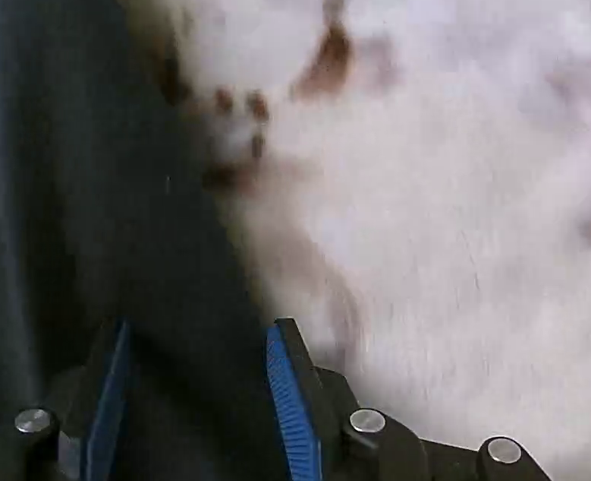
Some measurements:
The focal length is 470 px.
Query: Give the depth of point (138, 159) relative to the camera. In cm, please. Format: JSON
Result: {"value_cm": 12.3}
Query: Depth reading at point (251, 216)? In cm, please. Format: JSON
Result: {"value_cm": 14.2}
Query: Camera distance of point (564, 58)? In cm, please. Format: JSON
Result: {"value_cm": 11.5}
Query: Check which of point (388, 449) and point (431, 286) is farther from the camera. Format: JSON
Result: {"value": "point (431, 286)"}
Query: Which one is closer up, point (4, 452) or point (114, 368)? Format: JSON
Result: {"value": "point (4, 452)"}
